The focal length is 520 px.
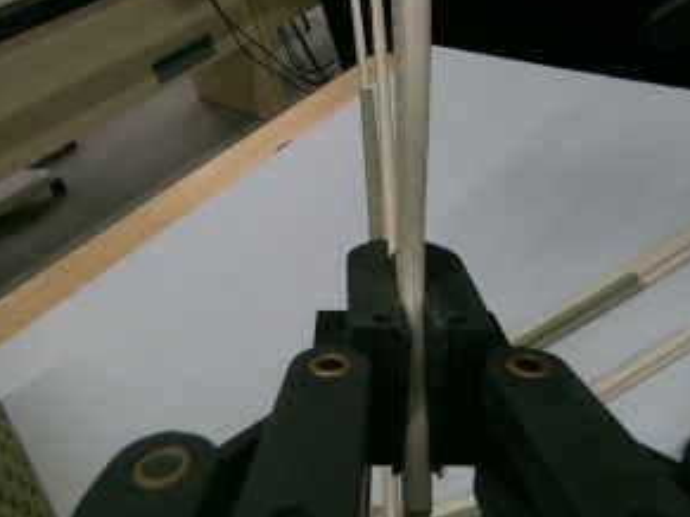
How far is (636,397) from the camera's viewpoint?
296 mm

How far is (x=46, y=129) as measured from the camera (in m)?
1.350

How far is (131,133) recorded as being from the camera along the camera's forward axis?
204.2 cm

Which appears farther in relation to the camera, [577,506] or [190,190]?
[190,190]

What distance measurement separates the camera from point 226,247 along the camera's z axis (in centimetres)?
46.6

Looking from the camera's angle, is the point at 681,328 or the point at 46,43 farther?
the point at 46,43

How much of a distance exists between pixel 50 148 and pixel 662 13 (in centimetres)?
146.6

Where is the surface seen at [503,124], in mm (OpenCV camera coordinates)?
(161, -136, 519)

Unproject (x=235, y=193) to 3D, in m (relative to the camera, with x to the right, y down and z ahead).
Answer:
(-0.111, -0.067, 0.524)

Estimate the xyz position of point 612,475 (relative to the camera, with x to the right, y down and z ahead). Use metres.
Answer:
(0.027, 0.022, 0.053)

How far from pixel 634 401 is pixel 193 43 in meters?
1.575

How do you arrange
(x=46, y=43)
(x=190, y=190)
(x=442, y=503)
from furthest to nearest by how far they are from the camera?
(x=46, y=43), (x=190, y=190), (x=442, y=503)

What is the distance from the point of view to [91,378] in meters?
0.388

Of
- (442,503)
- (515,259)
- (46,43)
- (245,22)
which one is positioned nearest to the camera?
(442,503)

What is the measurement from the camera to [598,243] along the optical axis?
38.3 centimetres

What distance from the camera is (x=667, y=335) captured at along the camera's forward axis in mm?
318

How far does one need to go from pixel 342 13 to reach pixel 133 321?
1.201m

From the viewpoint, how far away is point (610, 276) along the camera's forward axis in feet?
1.168

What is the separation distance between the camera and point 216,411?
34.5 cm

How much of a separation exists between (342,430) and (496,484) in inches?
1.15

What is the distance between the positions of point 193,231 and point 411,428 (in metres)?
0.439

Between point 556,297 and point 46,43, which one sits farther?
point 46,43

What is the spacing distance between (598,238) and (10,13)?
105.9cm
